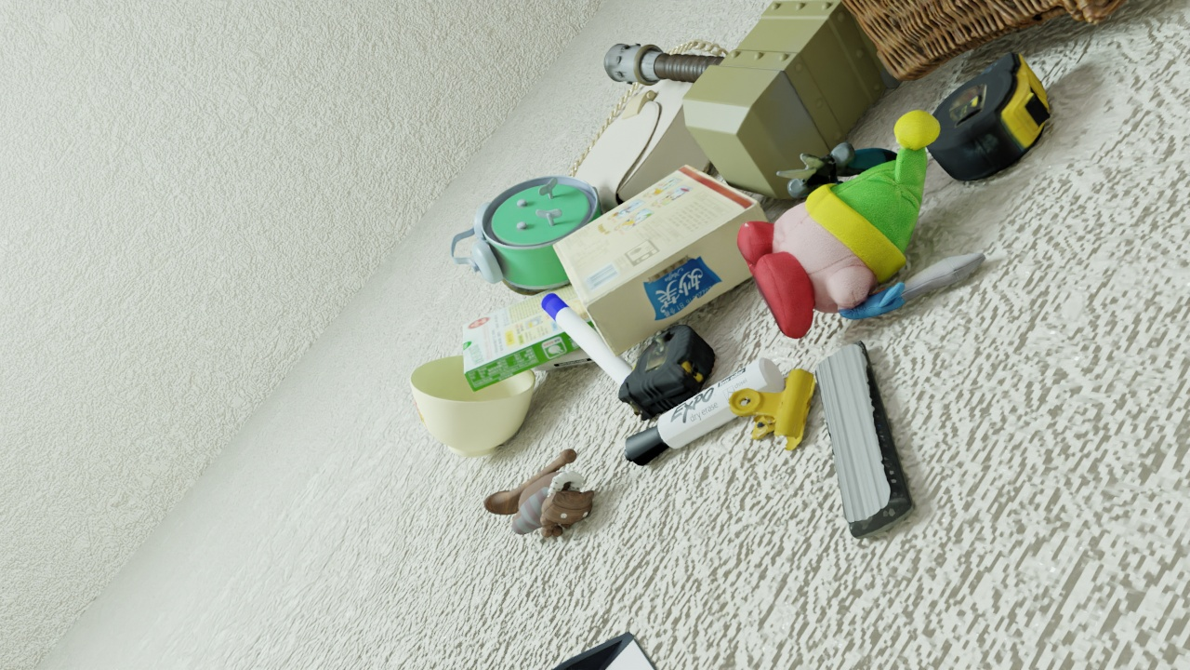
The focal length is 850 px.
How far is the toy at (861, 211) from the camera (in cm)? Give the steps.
Opposite edges: (737, 233), (938, 136)
Real size ~ 13.4 cm
Size in the image = sqrt((938 - 737)**2 + (233 - 136)**2) = 223 px
Distance = focal length * real size / size in the image = 850 * 13.4 / 223 = 51.1 cm
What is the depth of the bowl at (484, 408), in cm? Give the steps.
Opposite edges: (411, 391), (534, 391)
Real size ~ 11.8 cm
Size in the image = 534 - 411 = 123 px
Distance = focal length * real size / size in the image = 850 * 11.8 / 123 = 81.5 cm
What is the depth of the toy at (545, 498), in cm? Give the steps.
Opposite edges: (485, 509), (576, 453)
Real size ~ 7.8 cm
Size in the image = sqrt((576 - 485)**2 + (509 - 453)**2) = 107 px
Distance = focal length * real size / size in the image = 850 * 7.8 / 107 = 62.0 cm
